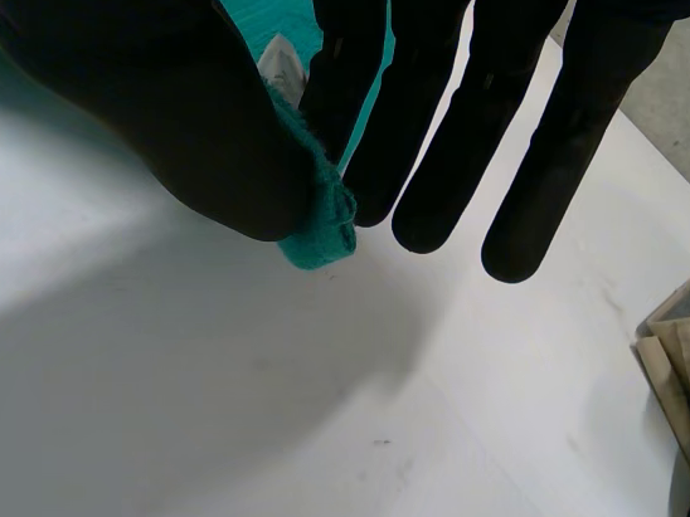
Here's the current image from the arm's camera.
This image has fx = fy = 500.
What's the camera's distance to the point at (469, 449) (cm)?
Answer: Estimated at 17 centimetres.
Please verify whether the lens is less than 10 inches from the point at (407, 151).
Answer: yes
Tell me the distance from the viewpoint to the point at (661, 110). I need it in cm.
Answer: Looks like 56 centimetres.
